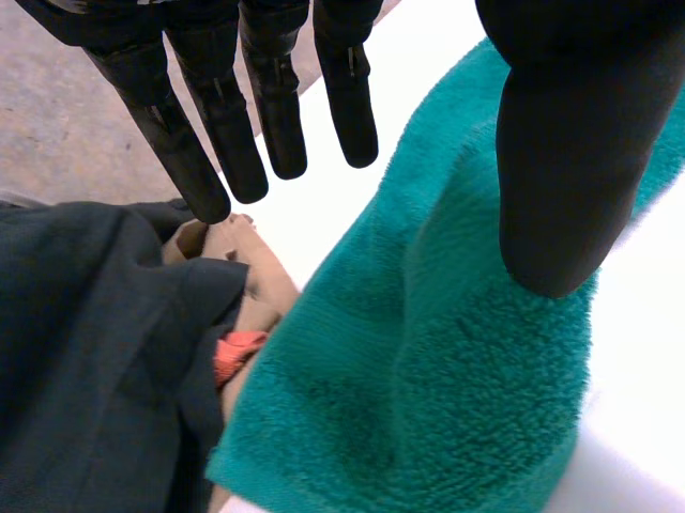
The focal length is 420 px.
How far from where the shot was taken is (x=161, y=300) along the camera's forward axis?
0.204 metres

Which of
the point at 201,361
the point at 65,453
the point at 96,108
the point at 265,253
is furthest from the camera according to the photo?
the point at 96,108

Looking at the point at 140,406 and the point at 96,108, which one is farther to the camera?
the point at 96,108

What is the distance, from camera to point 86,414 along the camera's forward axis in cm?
17.0

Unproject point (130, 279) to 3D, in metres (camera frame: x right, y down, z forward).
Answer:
(-0.105, 0.010, 0.205)

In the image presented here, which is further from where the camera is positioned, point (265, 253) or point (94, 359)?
point (265, 253)

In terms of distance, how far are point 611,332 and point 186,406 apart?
18.9cm

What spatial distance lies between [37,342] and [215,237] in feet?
0.551

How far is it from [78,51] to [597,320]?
22.41 inches

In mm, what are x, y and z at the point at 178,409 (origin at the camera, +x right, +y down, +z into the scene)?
(-77, 70, 196)

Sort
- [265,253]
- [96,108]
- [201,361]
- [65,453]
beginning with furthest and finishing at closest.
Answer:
[96,108], [265,253], [201,361], [65,453]

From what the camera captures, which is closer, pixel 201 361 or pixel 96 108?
pixel 201 361

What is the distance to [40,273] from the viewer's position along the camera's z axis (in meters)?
0.182

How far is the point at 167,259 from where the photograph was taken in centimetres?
30.0

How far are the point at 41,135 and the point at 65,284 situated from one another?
0.396 m

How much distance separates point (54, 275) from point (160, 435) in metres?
0.085

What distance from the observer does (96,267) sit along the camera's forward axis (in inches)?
7.98

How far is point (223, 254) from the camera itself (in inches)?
12.15

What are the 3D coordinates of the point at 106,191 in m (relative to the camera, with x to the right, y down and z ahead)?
(-0.300, -0.087, 0.529)

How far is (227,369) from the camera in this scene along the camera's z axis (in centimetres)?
21.6

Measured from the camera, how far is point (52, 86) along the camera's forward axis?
0.470 meters

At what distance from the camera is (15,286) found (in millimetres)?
173
